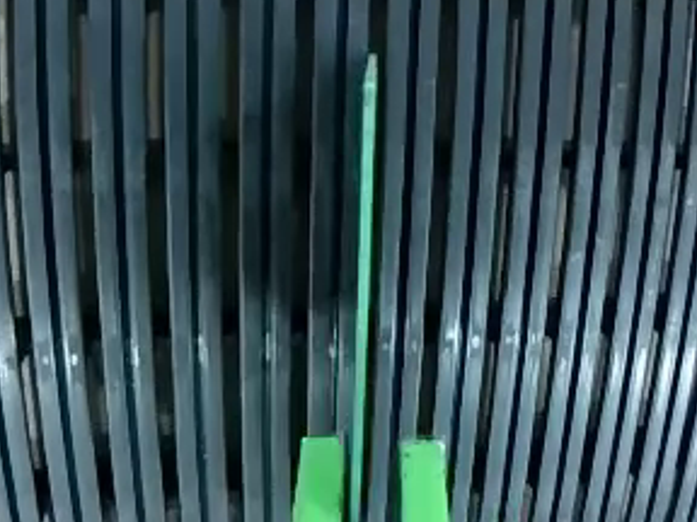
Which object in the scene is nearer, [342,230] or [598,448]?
[342,230]

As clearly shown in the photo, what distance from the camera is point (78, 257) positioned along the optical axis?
7.33 inches

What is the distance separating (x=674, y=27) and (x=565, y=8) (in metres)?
0.031

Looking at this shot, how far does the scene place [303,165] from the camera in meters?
0.192

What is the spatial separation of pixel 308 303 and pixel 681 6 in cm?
11.6

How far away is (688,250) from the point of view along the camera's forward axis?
0.701 ft

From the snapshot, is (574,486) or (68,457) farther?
(574,486)

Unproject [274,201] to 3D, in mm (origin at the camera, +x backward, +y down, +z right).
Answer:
(-190, -13, -16)

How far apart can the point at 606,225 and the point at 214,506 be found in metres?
0.120

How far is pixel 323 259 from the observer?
7.72 inches

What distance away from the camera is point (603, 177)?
0.671 ft

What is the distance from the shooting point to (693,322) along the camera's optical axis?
0.221m

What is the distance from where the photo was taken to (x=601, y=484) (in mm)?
230

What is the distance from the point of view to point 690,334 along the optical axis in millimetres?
222

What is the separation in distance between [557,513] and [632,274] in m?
0.072

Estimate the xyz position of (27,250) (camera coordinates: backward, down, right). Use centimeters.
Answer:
(-18.2, -0.2, -7.1)

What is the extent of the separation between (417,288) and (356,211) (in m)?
0.024

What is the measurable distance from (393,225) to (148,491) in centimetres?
8.8

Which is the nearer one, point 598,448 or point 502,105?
point 502,105

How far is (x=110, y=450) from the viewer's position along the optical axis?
0.203 metres

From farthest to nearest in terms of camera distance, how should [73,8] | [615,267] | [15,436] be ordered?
[615,267] → [15,436] → [73,8]

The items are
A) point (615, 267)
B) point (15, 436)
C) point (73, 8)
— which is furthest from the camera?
point (615, 267)

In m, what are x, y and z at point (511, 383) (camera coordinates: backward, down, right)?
(-0.215, 0.031, 0.041)
